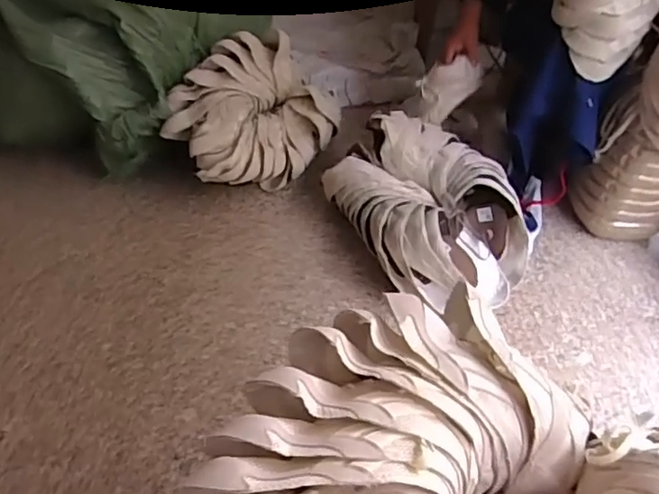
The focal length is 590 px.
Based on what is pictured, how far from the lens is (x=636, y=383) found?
1.038 m

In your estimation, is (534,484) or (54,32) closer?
(534,484)

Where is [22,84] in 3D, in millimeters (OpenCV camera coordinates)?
(-647, -342, 1234)

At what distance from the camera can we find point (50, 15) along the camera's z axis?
1.179m

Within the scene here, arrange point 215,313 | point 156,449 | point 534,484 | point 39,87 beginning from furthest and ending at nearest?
point 39,87
point 215,313
point 156,449
point 534,484

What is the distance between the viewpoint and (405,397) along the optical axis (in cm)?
51.9

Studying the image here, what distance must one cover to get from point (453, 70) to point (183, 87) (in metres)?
0.582

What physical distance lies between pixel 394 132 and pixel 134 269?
0.584m

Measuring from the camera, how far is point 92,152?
129.1cm

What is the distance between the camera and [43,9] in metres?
1.172

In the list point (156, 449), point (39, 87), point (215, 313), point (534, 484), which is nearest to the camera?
point (534, 484)

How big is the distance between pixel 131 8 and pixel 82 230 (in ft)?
1.494

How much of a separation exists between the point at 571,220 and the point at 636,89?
318mm

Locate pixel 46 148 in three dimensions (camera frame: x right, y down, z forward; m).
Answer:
(-0.647, -0.226, 1.342)

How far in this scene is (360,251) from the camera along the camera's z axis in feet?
4.028

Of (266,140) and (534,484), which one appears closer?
(534,484)

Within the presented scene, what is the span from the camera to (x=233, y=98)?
127.3 cm

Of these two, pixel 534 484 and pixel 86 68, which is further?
pixel 86 68

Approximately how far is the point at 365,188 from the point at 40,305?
0.649m

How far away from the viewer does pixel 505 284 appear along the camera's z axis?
1141 millimetres

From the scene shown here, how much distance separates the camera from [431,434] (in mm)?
508

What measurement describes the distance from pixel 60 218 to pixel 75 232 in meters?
0.066

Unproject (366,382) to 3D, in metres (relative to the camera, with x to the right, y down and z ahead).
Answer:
(0.035, 0.128, 0.562)
